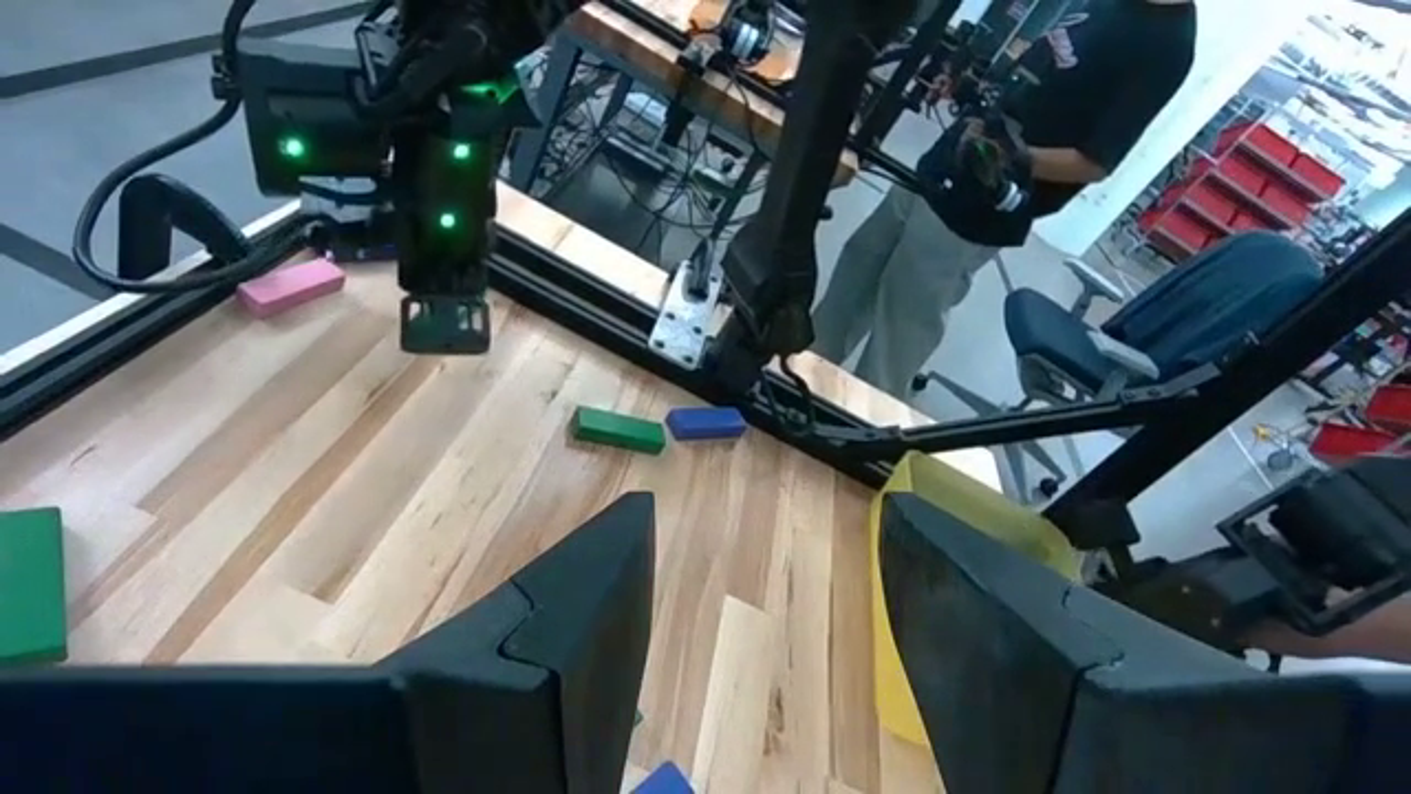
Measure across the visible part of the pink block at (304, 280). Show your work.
True span ≈ 7.5 cm
Endpoints: (243, 304), (340, 267)
Span in the image = sqrt((340 - 243)^2 + (304 - 267)^2) = 104 px
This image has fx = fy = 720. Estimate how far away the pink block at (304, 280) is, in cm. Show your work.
Depth = focal length * true span / span in the image = 720 * 7.5 / 104 = 51.9 cm
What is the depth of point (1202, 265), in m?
2.38
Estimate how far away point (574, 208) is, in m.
2.25
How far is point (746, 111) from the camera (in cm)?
149.7
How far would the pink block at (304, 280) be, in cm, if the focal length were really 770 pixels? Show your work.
Depth = focal length * true span / span in the image = 770 * 7.5 / 104 = 55.5 cm
